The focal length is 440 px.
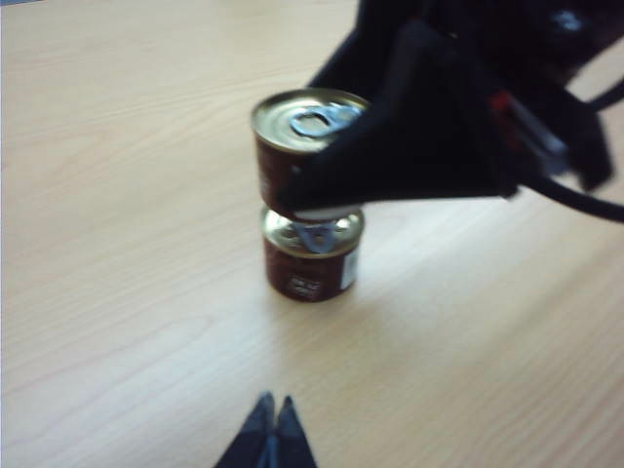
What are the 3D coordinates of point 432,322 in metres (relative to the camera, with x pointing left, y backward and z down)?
(-0.059, -0.231, 0.046)

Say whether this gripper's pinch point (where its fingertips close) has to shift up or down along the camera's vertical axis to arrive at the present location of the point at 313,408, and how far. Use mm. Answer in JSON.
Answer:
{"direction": "down", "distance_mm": 38}

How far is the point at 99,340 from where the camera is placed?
21.7 centimetres

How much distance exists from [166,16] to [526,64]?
534mm

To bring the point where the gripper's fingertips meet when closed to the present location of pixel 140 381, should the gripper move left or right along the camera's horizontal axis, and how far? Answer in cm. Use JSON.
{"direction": "left", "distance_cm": 7.2}

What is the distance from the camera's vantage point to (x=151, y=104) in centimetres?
39.3

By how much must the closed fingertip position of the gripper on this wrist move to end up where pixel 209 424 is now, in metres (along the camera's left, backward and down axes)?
(0.038, -0.094, 0.043)

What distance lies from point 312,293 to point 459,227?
11.6cm

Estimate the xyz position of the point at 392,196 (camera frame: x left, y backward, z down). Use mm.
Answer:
(-27, -166, -15)

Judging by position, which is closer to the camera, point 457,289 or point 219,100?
point 457,289

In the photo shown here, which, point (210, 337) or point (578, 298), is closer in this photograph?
point (210, 337)

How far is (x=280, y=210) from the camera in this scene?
7.90 inches

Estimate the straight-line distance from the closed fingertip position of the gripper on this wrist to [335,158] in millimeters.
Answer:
97

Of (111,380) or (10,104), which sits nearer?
(111,380)

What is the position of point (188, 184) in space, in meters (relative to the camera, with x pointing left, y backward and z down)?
(0.092, -0.311, -0.035)

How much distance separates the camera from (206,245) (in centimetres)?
26.8

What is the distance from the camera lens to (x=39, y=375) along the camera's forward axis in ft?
0.67

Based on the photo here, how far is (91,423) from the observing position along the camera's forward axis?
0.616ft

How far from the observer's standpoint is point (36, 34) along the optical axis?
502 millimetres

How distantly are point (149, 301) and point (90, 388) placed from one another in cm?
5.1

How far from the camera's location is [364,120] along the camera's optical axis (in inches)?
6.13

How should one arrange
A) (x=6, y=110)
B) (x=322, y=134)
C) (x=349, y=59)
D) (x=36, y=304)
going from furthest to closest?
(x=6, y=110), (x=36, y=304), (x=349, y=59), (x=322, y=134)

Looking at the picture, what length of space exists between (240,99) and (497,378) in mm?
315

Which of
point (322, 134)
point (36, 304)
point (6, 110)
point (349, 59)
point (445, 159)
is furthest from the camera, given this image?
point (6, 110)

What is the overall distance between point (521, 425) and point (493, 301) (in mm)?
68

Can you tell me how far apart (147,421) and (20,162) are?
237 millimetres

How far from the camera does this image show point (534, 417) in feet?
0.64
